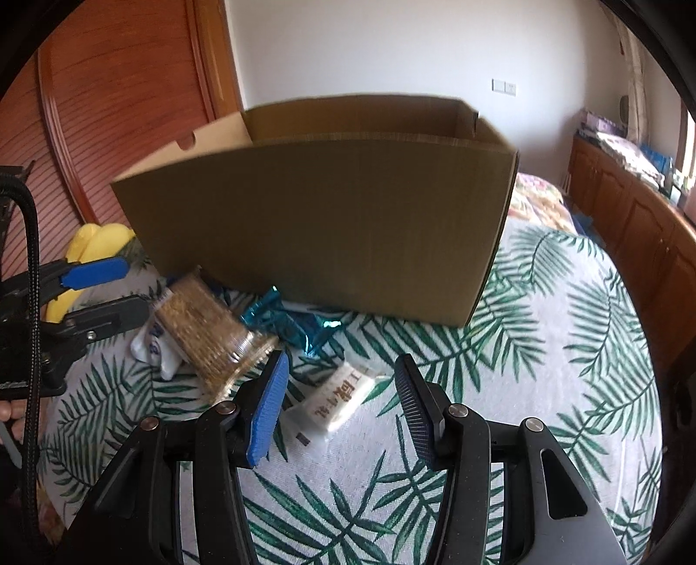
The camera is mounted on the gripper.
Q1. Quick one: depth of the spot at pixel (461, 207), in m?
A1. That's 0.108 m.

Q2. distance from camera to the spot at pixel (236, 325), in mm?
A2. Depth: 160 mm.

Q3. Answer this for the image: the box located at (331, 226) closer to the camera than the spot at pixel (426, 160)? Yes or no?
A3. no

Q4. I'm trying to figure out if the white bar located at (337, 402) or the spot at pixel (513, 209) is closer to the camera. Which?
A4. Looks like the white bar located at (337, 402).

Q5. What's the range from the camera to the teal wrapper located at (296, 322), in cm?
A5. I'd say 16.5 cm.

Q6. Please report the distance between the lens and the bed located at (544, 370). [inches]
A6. I'd estimate 5.3 in.

